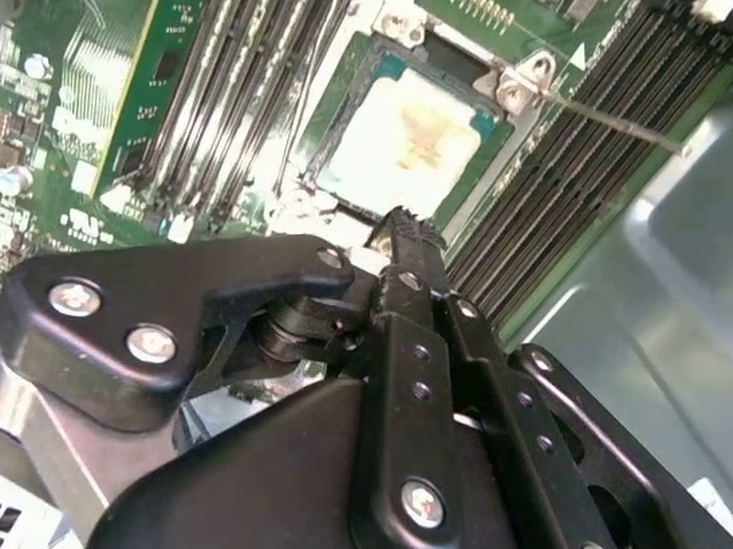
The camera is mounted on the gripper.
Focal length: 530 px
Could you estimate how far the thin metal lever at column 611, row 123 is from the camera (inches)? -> 7.5
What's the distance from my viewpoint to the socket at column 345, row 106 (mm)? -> 184
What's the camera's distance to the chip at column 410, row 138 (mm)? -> 184
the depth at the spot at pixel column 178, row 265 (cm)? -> 8.6
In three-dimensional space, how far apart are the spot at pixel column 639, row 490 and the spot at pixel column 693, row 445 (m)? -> 0.065
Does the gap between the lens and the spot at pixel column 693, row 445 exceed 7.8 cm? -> Yep
